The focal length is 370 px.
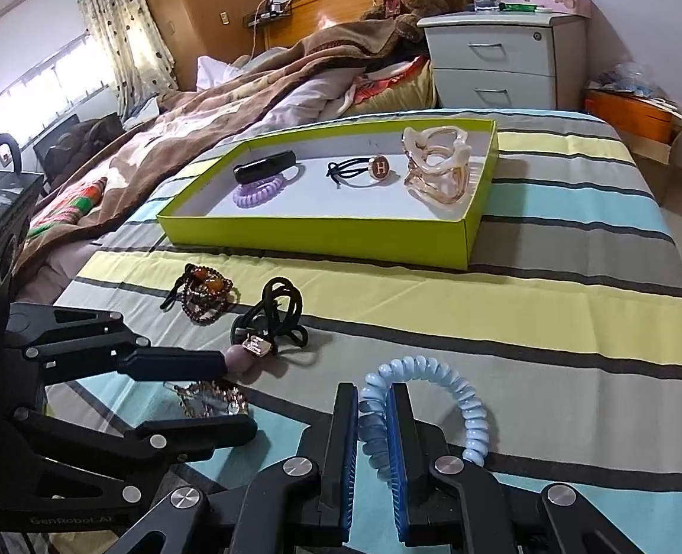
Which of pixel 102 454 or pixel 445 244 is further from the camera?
pixel 445 244

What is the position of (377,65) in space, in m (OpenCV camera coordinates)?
(0.103, -0.674, 1.013)

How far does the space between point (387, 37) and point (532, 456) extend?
1275 millimetres

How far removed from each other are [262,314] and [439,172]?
5.26 inches

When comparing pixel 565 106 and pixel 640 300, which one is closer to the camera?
pixel 640 300

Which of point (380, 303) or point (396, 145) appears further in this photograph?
point (396, 145)

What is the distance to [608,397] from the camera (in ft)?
0.376

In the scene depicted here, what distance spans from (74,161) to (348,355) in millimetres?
2605

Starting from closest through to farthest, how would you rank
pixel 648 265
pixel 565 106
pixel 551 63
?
pixel 648 265 < pixel 551 63 < pixel 565 106

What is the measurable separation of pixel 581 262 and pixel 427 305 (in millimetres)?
93

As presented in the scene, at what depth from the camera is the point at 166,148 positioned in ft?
2.728

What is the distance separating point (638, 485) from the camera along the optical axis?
0.084 m

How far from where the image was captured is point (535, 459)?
0.361ft

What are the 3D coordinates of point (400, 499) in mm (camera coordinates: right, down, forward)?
(12, 47, 66)

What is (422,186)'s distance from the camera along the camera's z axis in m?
0.234

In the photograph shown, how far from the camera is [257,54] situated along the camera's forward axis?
2.000 meters

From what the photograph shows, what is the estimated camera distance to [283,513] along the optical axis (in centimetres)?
5.9

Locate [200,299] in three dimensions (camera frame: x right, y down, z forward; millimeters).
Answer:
(-97, 14, 236)

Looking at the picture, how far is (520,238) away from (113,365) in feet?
0.777

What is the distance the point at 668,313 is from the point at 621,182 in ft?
0.436

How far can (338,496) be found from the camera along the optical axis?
2.58 inches

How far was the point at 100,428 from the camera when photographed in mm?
184

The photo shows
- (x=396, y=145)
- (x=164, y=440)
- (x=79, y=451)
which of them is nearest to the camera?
(x=79, y=451)
